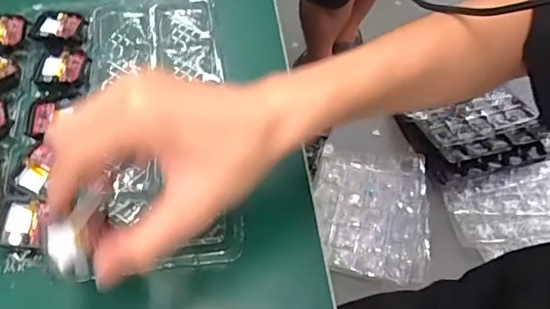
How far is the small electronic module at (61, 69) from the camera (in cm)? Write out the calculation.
Opposite edges: (38, 66), (86, 66)
Real size: about 4.1 cm
Size in the image = 86 - 38 = 48 px
Focal length: about 500 px
Depth = focal length * real size / size in the image = 500 * 4.1 / 48 = 42.7 cm
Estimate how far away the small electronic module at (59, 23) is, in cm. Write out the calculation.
Opposite edges: (35, 23), (84, 26)
Real size: about 4.4 cm
Size in the image = sqrt((84 - 35)^2 + (26 - 23)^2) = 49 px
Depth = focal length * real size / size in the image = 500 * 4.4 / 49 = 44.9 cm
